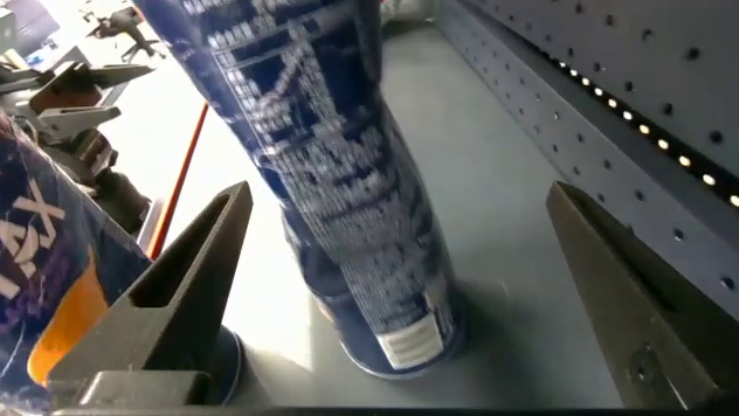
Operator: Distance of the surface at 233,247 from the lens?
Robot: 0.110 metres
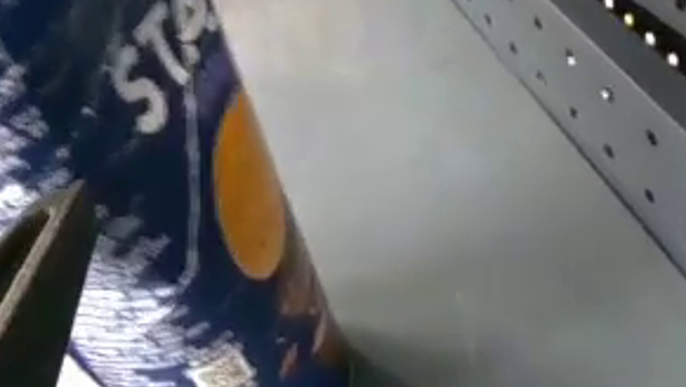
Operator: Distance of the surface at 644,69 from the lens?
Robot: 0.240 metres
